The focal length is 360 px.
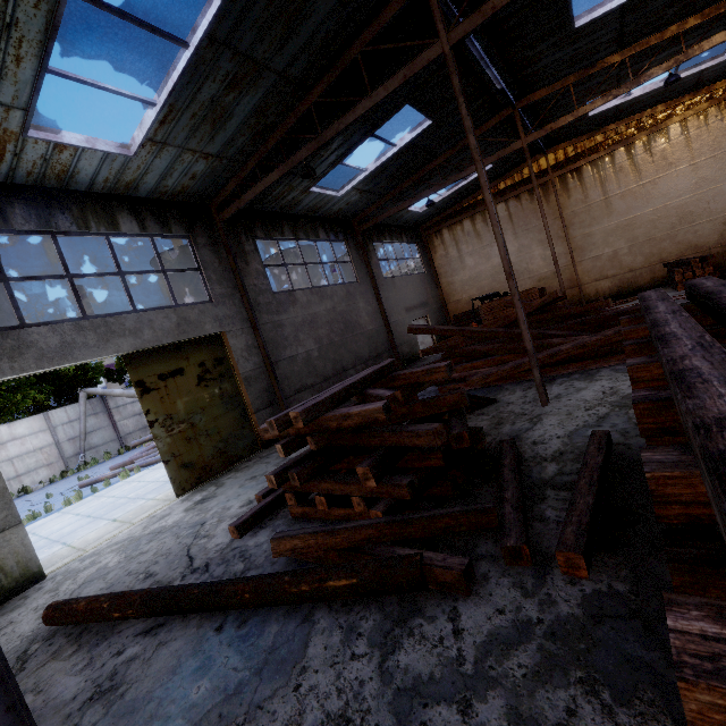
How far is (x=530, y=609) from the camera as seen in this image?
3.08 metres

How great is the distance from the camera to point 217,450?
34.0 feet

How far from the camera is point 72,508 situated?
40.3 ft

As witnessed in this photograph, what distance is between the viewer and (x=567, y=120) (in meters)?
12.5

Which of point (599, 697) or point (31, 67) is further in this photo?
point (31, 67)

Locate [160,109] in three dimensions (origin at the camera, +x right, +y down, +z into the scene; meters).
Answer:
(-4.14, -5.18, 7.42)

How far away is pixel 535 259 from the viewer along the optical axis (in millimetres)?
21266

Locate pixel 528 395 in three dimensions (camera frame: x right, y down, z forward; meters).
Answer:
(3.89, 0.76, 8.55)

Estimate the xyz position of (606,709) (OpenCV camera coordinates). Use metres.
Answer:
(1.51, 2.15, 2.25)

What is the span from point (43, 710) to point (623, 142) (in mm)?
25722

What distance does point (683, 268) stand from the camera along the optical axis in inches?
608

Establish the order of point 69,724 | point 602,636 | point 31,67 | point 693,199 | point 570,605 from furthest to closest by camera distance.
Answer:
point 693,199 → point 31,67 → point 69,724 → point 570,605 → point 602,636

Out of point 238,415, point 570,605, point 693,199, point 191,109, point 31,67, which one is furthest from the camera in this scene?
point 693,199

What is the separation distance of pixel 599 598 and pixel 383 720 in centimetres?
194

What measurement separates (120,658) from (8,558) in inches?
177

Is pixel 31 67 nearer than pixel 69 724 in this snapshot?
No

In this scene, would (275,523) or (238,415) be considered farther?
(238,415)

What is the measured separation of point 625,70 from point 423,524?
17051mm

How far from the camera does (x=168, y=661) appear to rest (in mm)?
3818

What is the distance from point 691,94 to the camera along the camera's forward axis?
1617cm

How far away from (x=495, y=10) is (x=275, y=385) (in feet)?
34.0

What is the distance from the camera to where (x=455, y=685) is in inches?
105

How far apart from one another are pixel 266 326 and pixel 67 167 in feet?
20.5
